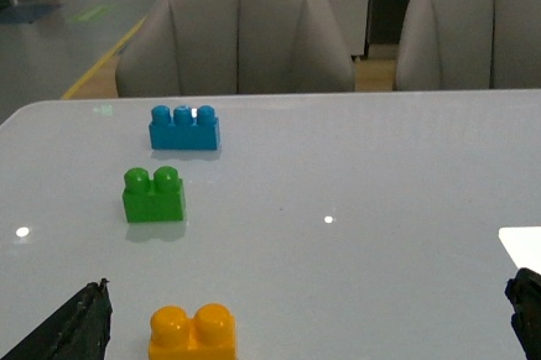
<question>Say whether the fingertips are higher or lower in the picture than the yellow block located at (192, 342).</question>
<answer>higher</answer>
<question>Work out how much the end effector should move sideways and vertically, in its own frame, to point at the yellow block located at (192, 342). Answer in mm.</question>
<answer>left 52 millimeters, down 216 millimeters</answer>
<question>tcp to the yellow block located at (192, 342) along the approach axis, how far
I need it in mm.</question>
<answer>roughly 170 millimeters</answer>
